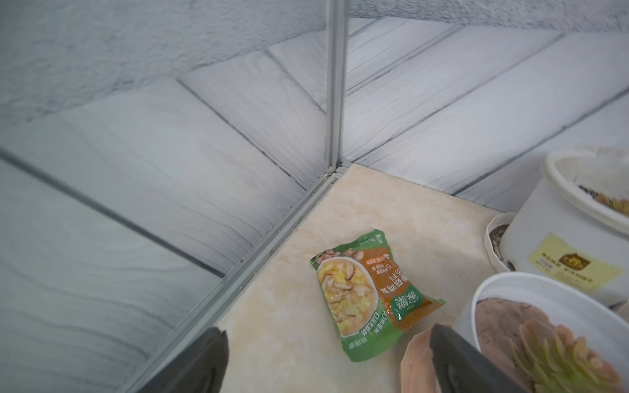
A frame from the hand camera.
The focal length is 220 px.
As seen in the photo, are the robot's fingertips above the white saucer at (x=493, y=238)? no
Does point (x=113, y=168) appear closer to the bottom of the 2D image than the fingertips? no
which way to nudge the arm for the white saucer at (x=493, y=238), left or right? right
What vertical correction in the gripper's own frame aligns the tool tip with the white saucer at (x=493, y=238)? 4.7 inches down
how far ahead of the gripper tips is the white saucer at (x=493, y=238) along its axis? 9.6 inches
